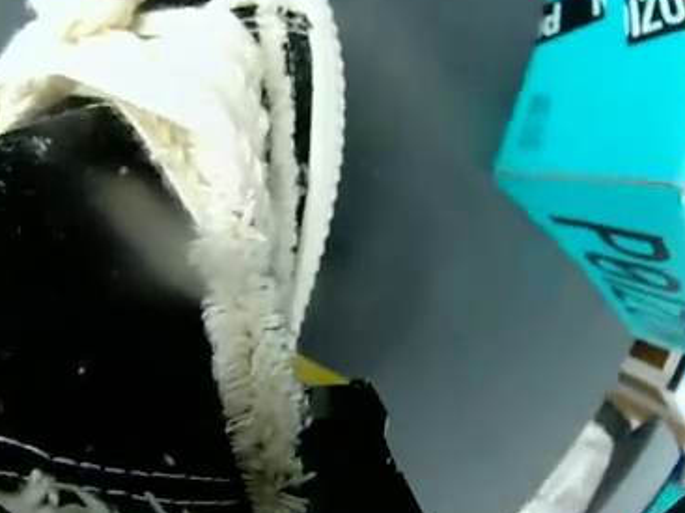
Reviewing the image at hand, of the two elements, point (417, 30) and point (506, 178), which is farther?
point (506, 178)

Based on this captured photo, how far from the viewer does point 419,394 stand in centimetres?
30.0

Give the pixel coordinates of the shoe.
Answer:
[94, 325]

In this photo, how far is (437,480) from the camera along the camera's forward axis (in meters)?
0.347

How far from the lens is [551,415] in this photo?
1.300 feet

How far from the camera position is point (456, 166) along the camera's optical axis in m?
0.264

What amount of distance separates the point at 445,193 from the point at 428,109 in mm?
57

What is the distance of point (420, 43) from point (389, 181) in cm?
9.7

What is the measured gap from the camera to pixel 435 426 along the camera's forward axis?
320 millimetres

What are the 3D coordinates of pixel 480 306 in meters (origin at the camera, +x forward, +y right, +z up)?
(0.301, 0.110, -0.041)

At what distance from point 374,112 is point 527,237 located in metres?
0.169

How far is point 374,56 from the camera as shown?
8.91 inches

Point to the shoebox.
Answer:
(633, 120)

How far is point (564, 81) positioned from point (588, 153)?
0.231 ft

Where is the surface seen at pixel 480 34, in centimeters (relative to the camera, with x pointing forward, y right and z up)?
(25.1, 11.1, 15.8)

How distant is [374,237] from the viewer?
252 mm

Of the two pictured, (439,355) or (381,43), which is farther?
(439,355)

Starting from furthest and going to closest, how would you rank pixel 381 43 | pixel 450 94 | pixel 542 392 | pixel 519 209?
1. pixel 542 392
2. pixel 519 209
3. pixel 450 94
4. pixel 381 43

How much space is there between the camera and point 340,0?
211mm
